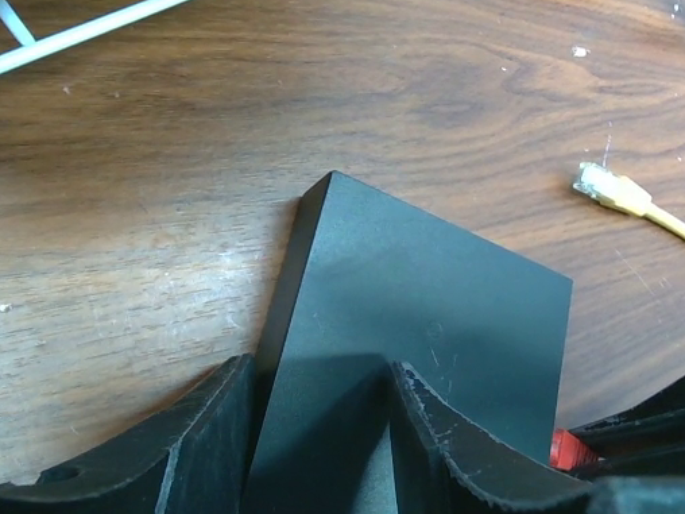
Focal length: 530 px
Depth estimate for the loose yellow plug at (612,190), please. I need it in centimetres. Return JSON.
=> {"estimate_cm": 24.0}
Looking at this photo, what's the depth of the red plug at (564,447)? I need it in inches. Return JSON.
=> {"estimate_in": 7.1}
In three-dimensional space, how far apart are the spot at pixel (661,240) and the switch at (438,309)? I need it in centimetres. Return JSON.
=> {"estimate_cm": 16.0}
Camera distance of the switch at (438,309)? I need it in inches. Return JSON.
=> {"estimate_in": 6.3}
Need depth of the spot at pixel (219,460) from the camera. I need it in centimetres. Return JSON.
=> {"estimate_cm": 10.5}
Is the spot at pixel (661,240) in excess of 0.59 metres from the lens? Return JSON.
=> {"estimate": false}
